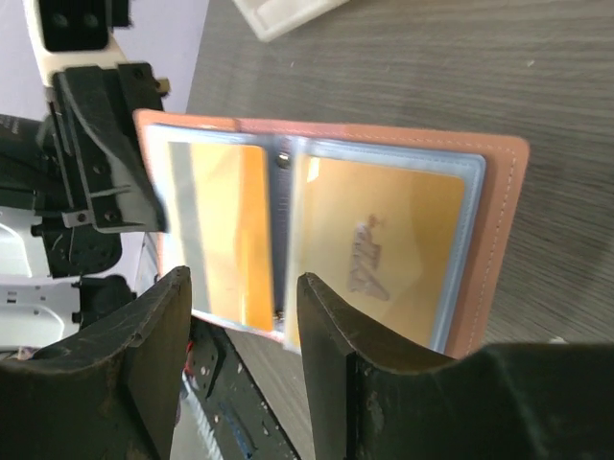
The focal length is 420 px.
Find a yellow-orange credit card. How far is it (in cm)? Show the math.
Position in the image: (375, 213)
Edge pixels: (290, 231), (448, 262)
Apparent span = sqrt((448 - 290)^2 + (262 - 231)^2) = 161 px
Physical span ≈ 5.8 cm
Depth = focal length * physical span / apparent span = 420 * 5.8 / 161 = 15.1 cm
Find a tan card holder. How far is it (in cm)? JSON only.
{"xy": [502, 149], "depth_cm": 12.2}
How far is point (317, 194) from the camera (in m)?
0.155
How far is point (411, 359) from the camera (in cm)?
7.0
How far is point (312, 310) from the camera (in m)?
0.106
